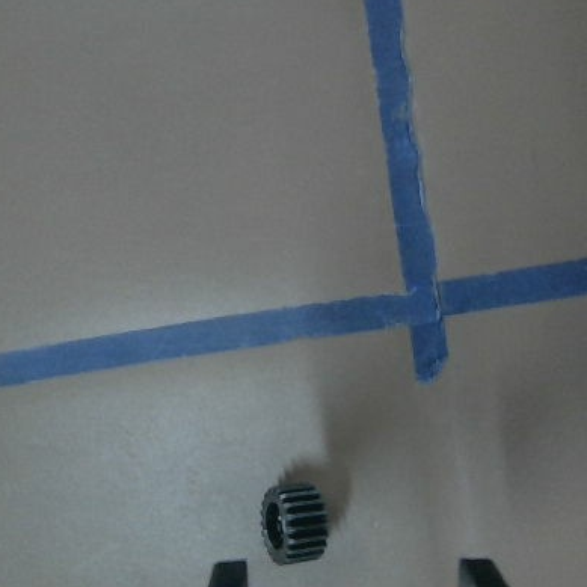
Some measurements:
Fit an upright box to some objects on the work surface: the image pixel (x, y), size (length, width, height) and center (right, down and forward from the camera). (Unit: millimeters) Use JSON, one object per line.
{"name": "black gear", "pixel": [293, 516], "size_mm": [21, 19, 17], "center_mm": [0, 64, 194]}

